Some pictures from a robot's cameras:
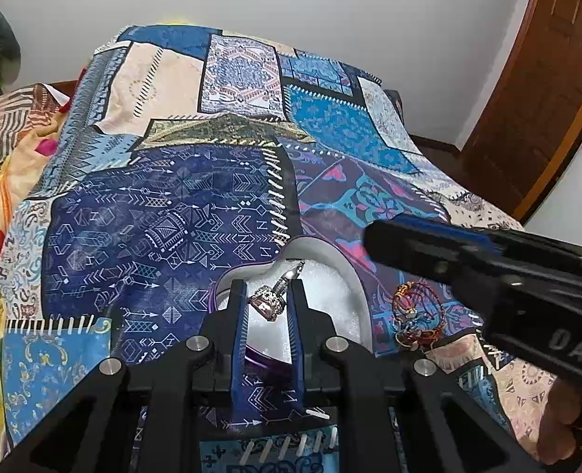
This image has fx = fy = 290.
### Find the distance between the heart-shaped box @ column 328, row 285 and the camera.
18.7 cm

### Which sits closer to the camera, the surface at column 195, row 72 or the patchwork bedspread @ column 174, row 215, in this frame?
the patchwork bedspread @ column 174, row 215

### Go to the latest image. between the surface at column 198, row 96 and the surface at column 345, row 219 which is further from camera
the surface at column 198, row 96

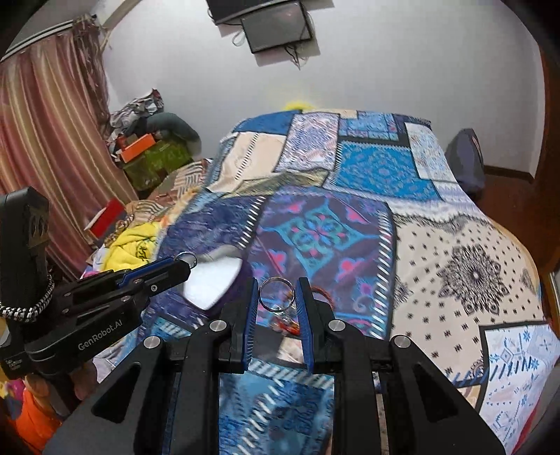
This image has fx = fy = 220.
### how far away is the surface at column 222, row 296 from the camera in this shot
23.0 cm

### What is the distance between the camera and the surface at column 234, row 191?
54.4 cm

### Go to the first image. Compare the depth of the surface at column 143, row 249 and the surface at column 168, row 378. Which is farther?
the surface at column 143, row 249

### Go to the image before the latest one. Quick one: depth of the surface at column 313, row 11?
106.6 cm

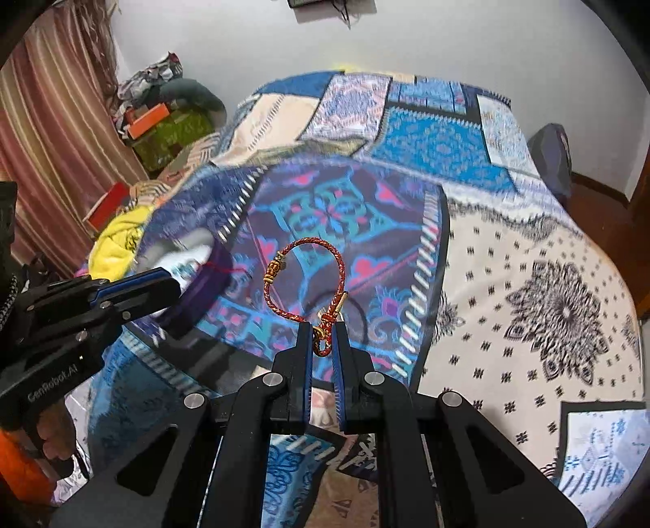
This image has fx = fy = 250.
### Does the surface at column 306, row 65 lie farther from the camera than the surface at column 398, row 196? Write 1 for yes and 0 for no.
1

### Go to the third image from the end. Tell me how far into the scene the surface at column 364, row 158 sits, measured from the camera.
48.1 cm

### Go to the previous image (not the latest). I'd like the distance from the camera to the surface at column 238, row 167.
62.8 cm

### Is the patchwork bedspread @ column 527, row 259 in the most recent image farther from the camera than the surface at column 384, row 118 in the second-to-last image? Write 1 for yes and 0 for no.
0

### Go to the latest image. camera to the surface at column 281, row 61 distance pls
105.1 cm

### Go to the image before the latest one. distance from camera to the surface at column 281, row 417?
14.0 cm

